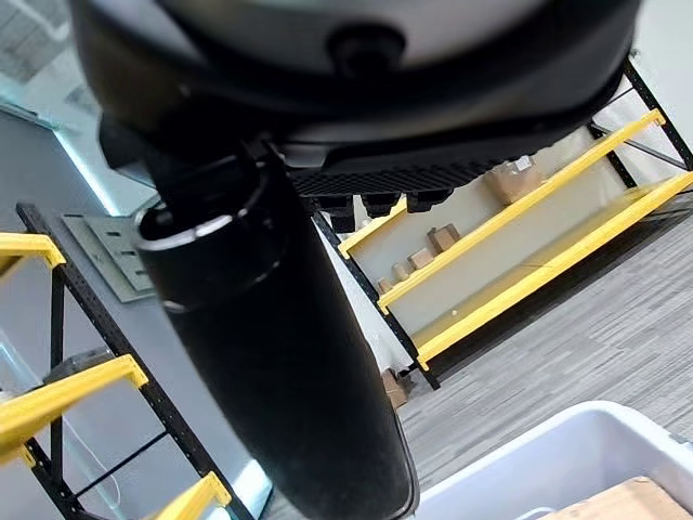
Order the point at (630,373) and the point at (257,293) by distance to the camera: which is closest? point at (257,293)
Is the point at (238,402) less than 0.1 meters away from where the picture was taken? yes
Could you check which is nearer to the camera, the point at (575,365) or the point at (683,488)? point at (683,488)
From the camera, how far is the point at (508,386)? Report lengths in metres. 1.30
How far from the camera would you say the point at (631,274) is? Report lengths in metres. 1.44
